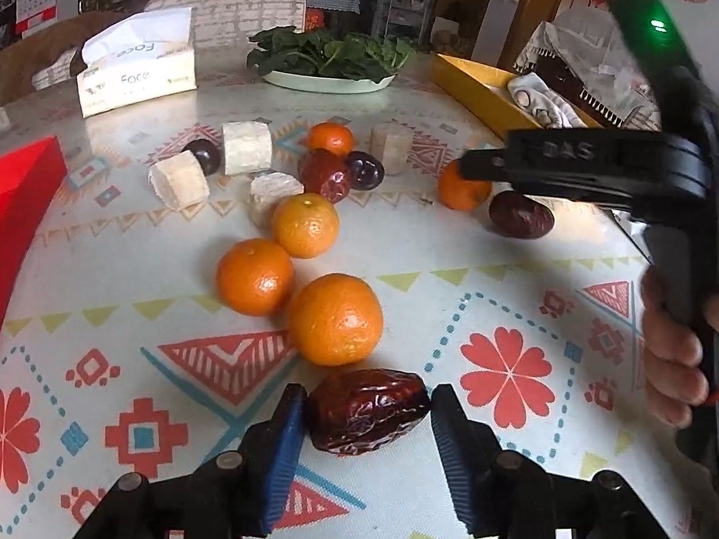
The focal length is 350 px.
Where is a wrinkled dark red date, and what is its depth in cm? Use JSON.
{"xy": [358, 410], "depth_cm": 10.2}
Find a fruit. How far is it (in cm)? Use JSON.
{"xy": [336, 313], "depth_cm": 11.8}
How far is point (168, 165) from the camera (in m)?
0.157
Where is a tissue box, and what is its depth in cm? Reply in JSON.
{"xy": [150, 71], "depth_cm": 25.0}
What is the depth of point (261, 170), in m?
0.211
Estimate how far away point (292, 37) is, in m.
0.320
